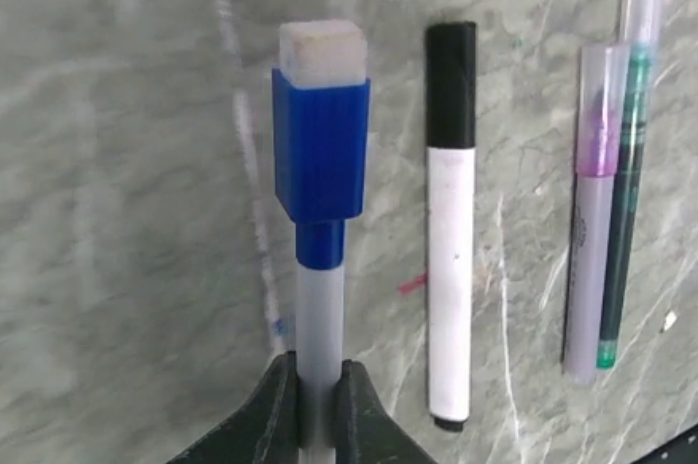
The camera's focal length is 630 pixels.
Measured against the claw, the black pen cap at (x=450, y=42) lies right.
